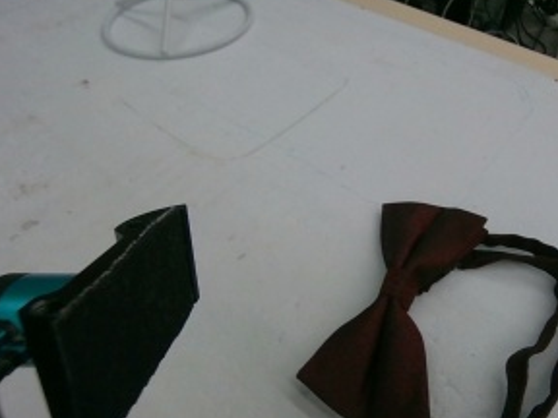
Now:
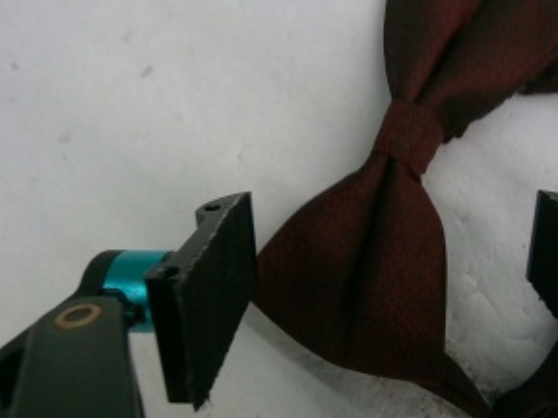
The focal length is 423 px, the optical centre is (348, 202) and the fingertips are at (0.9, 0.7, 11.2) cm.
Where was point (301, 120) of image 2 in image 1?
[334, 284]
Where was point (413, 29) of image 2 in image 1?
[397, 233]
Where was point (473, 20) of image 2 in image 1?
[428, 229]
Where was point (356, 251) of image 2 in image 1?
[373, 349]
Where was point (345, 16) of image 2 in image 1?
[357, 228]
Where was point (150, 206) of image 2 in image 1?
[238, 333]
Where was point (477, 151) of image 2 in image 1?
[438, 301]
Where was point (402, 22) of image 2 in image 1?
[390, 230]
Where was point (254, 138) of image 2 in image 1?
[306, 294]
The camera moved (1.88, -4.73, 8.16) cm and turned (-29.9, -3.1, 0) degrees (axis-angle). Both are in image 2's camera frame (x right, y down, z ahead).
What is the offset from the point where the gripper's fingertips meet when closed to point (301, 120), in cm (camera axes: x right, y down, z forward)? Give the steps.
In image 1: (334, 284)
Lens distortion: small
With the camera's turn undone = (334, 284) rotated by (29.9, 3.1, 0) degrees = (357, 57)
Parallax in y = 57 - 120 = -63 px
Pixels from centre = 57 - 202 = -145 px
Depth = (focal length * move down - pixels from centre * move ahead) / parallax = (423 * (-4.73) - (-145) * 8.16) / (-63) = (-2000.79 - (-1183.2)) / (-63) = -817.59 / (-63) = 13.0 cm
Right of the camera = (x - centre x) * depth / focal length = (301 - 348) * 13.0 / 423 = -1.4 cm
Down from the camera = (y - centre y) * depth / focal length = (120 - 202) * 13.0 / 423 = -2.5 cm
Offset = (right, down, depth) - fingertips = (-1.4, -2.5, 13.0) - (0.9, 0.7, 11.2) = (-2.3, -3.2, 1.8) cm
Is that point where the fingertips would close? no
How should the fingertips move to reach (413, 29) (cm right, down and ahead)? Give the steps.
In image 1: (397, 233)
Lens distortion: small
With the camera's turn undone = (397, 233) rotated by (29.9, 3.1, 0) degrees = (427, -2)
Parallax in y = -2 - 29 = -31 px
Pixels from centre = -2 - 202 = -204 px
Depth = (focal length * move down - pixels from centre * move ahead) / parallax = (423 * (-4.73) - (-204) * 8.16) / (-31) = (-2000.79 - (-1664.64)) / (-31) = -336.15 / (-31) = 10.8 cm
Right of the camera = (x - centre x) * depth / focal length = (413 - 348) * 10.8 / 423 = 1.7 cm
Down from the camera = (y - centre y) * depth / focal length = (29 - 202) * 10.8 / 423 = -4.4 cm
Offset = (right, down, depth) - fingertips = (1.7, -4.4, 10.8) - (0.9, 0.7, 11.2) = (0.8, -5.1, -0.4) cm
Is that point where the fingertips would close? no
